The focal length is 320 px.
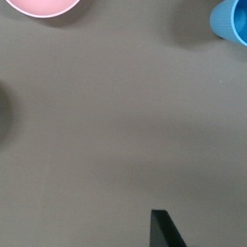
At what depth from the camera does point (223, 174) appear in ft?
1.877

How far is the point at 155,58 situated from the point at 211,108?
12.4 centimetres

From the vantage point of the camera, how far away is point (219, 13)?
0.454m

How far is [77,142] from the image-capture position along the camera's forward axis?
53.0 cm

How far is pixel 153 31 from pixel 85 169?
25.3 cm

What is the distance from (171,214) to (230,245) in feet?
0.410

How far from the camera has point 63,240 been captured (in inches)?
22.70

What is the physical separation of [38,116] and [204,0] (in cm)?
31.7

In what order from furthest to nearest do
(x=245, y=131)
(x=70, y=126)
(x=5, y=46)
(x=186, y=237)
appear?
(x=186, y=237)
(x=245, y=131)
(x=70, y=126)
(x=5, y=46)

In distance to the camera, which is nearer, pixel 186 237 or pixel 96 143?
pixel 96 143

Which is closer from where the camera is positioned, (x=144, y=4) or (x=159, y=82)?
(x=144, y=4)

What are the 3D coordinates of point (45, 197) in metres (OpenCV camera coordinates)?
(-0.137, 0.128, 0.551)

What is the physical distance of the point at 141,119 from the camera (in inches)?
20.91

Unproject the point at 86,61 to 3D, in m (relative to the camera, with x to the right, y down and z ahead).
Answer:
(-0.058, -0.098, 0.496)

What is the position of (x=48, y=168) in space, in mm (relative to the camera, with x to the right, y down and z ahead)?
(-129, 78, 538)

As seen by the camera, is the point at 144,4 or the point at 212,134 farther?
the point at 212,134

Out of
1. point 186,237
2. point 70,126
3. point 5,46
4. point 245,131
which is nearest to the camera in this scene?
point 5,46

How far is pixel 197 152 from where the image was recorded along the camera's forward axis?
55.7 centimetres

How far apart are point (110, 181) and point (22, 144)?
162 millimetres

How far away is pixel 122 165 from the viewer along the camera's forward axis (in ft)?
1.802

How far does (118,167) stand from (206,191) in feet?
0.519

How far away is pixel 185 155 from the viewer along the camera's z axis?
556 mm

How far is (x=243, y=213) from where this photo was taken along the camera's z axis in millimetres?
596
